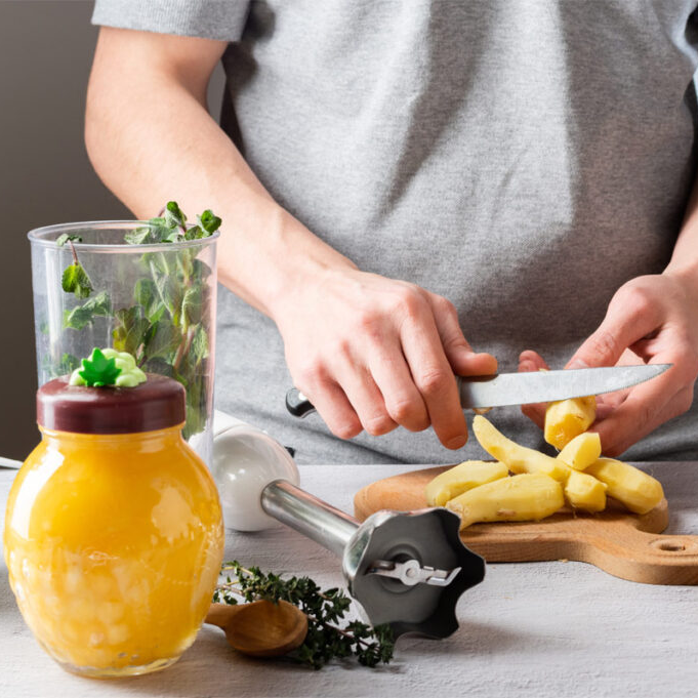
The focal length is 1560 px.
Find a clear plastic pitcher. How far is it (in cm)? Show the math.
Pixel: (128, 309)
Endpoints: (28, 233), (212, 369)
Size in the image = √((212 - 28)² + (369 - 233)²) = 229 px
Physical size ≈ 13.1 cm
Depth = focal length · physical size / size in the image = 1560 · 13.1 / 229 = 89.2 cm
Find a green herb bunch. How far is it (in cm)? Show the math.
Pixel: (154, 306)
Endpoints: (141, 227), (186, 437)
Size in the image = √((186 - 141)² + (437 - 227)²) = 215 px
Physical size ≈ 12.3 cm
Depth = focal length · physical size / size in the image = 1560 · 12.3 / 215 = 89.2 cm
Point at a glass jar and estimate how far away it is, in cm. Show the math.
Pixel: (113, 529)
Endpoints: (111, 388), (115, 673)
Size in the image = √((115 - 111)² + (673 - 388)²) = 285 px
Physical size ≈ 14.1 cm
Depth = focal length · physical size / size in the image = 1560 · 14.1 / 285 = 77.2 cm
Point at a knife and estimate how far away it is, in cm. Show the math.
Pixel: (529, 385)
Endpoints: (289, 407), (670, 363)
Size in the image = √((670 - 289)² + (407 - 363)²) = 384 px
Physical size ≈ 26.2 cm
Depth = focal length · physical size / size in the image = 1560 · 26.2 / 384 = 106.4 cm
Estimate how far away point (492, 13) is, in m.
1.307
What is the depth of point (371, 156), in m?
1.311
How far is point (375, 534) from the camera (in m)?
0.833
